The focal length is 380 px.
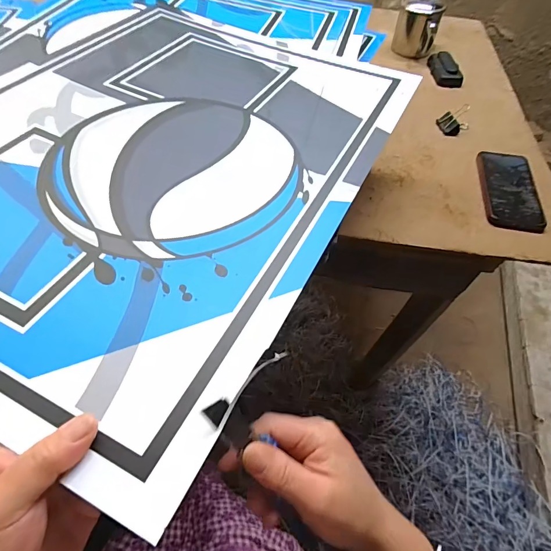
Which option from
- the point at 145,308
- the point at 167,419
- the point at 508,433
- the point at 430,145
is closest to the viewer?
the point at 167,419

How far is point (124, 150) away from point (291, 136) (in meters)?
0.18

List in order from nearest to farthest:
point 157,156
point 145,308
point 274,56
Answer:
1. point 145,308
2. point 157,156
3. point 274,56

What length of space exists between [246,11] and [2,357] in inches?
25.97

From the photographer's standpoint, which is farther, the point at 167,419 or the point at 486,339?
the point at 486,339

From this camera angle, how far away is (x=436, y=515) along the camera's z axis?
92.0cm

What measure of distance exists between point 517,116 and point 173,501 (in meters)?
0.82

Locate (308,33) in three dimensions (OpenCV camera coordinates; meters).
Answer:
(0.054, -0.394, 0.621)

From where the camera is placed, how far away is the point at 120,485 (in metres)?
0.21

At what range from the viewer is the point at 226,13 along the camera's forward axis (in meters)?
0.64

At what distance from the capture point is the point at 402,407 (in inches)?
41.49

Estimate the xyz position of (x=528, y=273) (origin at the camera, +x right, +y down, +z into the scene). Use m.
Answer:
(0.891, -0.007, 1.346)

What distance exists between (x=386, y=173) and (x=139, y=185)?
0.40 m

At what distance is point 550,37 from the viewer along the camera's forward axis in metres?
1.64

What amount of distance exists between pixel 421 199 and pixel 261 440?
445 mm

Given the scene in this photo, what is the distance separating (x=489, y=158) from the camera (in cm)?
61.4

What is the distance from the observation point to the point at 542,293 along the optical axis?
129.5 centimetres

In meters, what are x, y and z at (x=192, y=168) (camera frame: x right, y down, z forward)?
(-0.083, -0.106, 0.378)

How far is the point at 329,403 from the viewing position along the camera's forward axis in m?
1.06

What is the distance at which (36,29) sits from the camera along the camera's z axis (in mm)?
538

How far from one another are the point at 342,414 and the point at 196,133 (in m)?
0.87

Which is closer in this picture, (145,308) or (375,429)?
(145,308)

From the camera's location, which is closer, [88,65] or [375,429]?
[88,65]
